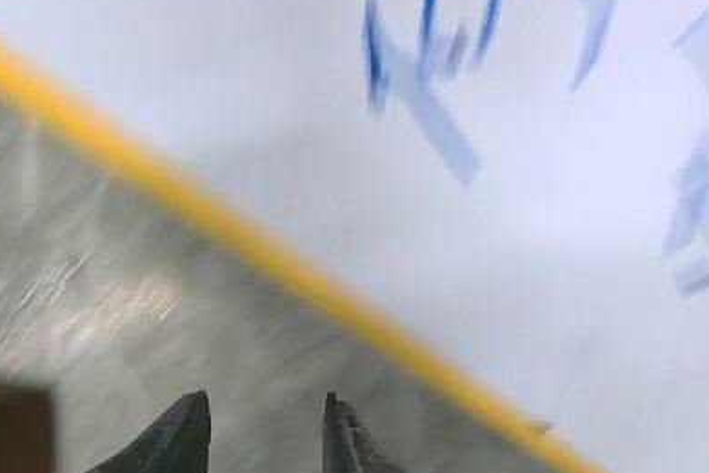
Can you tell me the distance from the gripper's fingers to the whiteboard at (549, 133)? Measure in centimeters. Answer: Distance is 9.1 centimeters.
